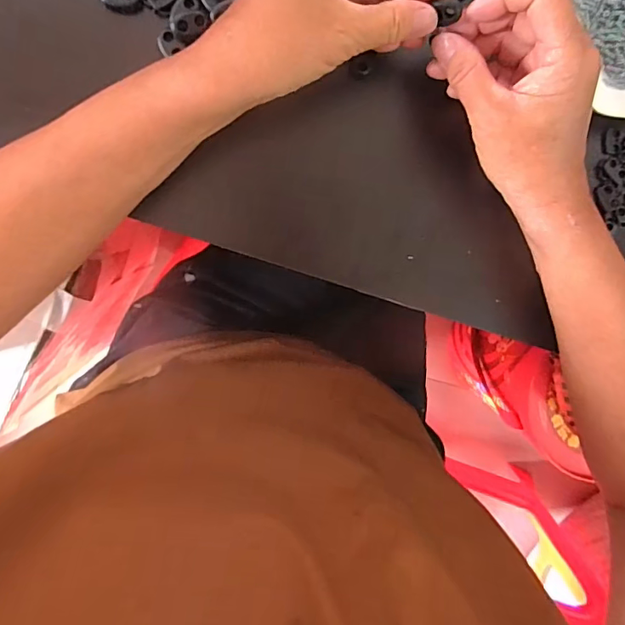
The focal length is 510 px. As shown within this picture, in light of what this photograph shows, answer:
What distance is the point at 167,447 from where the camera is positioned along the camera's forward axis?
0.286 meters

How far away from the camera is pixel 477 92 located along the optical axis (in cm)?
24.7

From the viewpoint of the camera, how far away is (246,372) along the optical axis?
36.5 cm

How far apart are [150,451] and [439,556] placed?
0.158 meters

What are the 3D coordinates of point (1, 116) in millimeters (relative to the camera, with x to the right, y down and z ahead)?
(-176, -114, 287)

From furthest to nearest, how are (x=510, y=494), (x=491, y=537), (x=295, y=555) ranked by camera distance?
(x=510, y=494) > (x=491, y=537) > (x=295, y=555)

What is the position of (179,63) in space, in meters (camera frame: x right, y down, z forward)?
(-0.063, -0.119, 0.229)

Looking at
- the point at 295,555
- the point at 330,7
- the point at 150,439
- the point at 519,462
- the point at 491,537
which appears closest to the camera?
the point at 330,7

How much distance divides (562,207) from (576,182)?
0.017 metres

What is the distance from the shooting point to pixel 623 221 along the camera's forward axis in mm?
323

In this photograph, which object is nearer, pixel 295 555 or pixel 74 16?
pixel 295 555

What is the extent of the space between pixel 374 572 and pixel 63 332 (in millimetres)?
485

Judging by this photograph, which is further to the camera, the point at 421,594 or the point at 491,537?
the point at 491,537

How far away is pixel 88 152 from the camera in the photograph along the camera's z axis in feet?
0.753

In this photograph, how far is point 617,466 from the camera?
31.2 centimetres

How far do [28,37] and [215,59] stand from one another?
0.140 metres

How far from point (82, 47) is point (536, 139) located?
0.269 m

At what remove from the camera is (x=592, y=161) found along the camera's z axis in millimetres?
321

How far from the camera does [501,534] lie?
1.051 ft

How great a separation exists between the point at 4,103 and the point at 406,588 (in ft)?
1.088

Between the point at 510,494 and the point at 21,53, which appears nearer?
the point at 21,53

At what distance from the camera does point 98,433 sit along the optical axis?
273mm

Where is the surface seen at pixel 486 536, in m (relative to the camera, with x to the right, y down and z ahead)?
(0.104, 0.127, 0.315)
